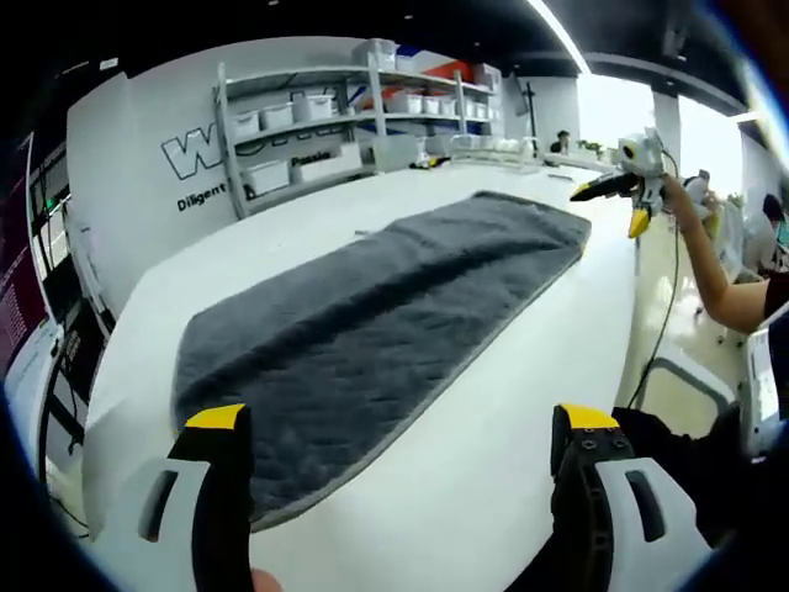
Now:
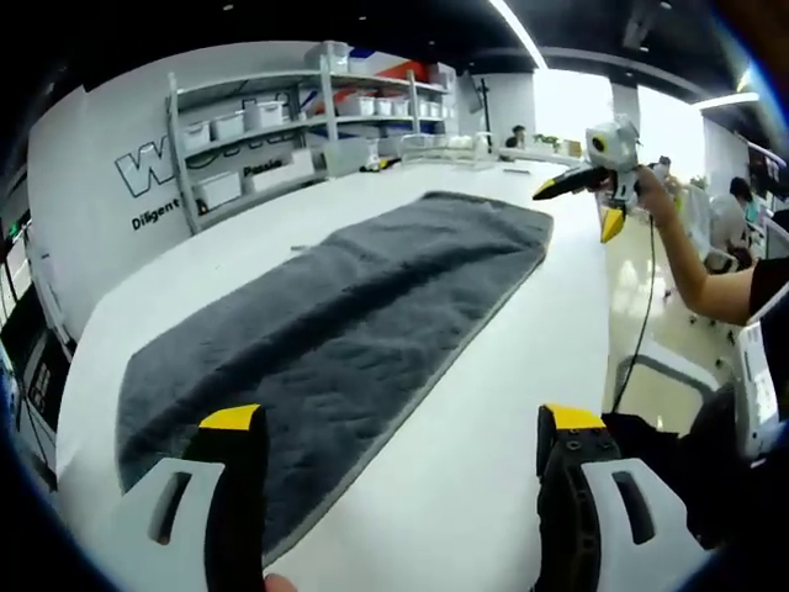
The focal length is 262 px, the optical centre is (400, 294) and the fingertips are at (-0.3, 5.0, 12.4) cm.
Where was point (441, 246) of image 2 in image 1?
[495, 238]
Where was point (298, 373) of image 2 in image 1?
[371, 332]
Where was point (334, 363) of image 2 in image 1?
[404, 324]
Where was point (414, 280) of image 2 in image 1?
[470, 265]
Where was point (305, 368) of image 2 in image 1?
[378, 327]
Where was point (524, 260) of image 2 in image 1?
[563, 256]
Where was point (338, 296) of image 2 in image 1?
[408, 272]
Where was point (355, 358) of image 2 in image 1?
[423, 320]
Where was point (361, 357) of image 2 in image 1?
[428, 320]
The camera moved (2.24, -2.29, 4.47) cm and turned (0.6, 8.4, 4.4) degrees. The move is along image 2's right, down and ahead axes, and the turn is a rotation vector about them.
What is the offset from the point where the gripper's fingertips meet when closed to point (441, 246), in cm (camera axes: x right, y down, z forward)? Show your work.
In image 1: (495, 238)
Lens distortion: small
Without the rotation = (495, 238) rotated by (-0.6, -8.4, -4.4) degrees = (449, 238)
Parallax in x = 449 - 441 = 8 px, too small to triangulate
Depth ≈ 32.1 cm
Right of the camera ≈ 5.2 cm
Down from the camera ≈ -6.1 cm
Offset = (right, down, depth) - fingertips = (5.2, -6.1, 32.1) - (-0.3, 5.0, 12.4) = (5.5, -11.1, 19.7) cm
Between the fingers? no
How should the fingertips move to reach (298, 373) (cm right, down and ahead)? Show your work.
In image 1: (371, 332)
Lens distortion: too large to triangulate
Depth ≈ 18.5 cm
Right of the camera ≈ -7.8 cm
Down from the camera ≈ 6.0 cm
Offset = (right, down, depth) - fingertips = (-7.8, 6.0, 18.5) - (-0.3, 5.0, 12.4) = (-7.5, 1.0, 6.1) cm
Between the fingers? no
